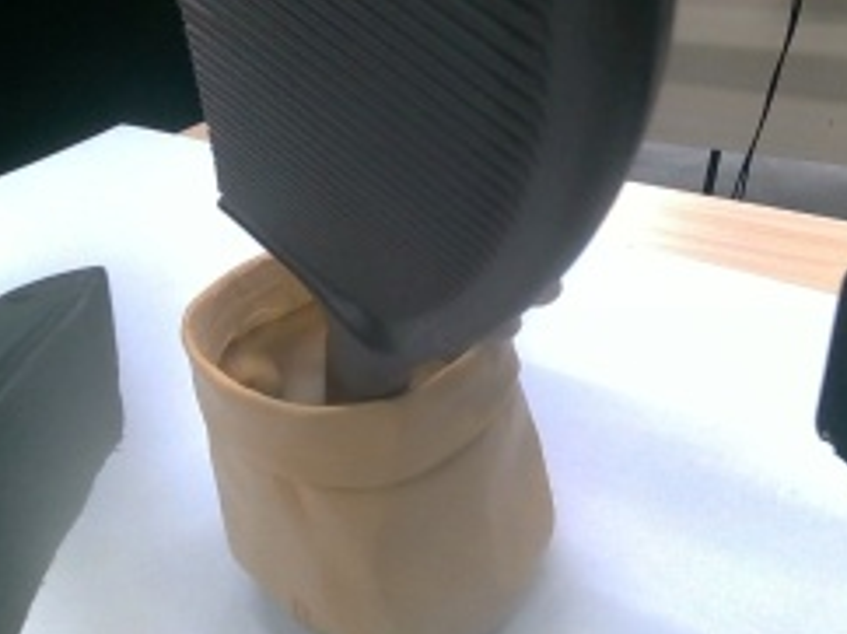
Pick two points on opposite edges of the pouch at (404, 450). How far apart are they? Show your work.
Real size ≈ 7.4 cm
Endpoints: (220, 488), (532, 424)
Size in the image = √((532 − 220)² + (488 − 424)²) = 318 px
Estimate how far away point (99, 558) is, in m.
0.217
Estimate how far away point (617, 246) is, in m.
0.336
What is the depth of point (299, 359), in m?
0.209
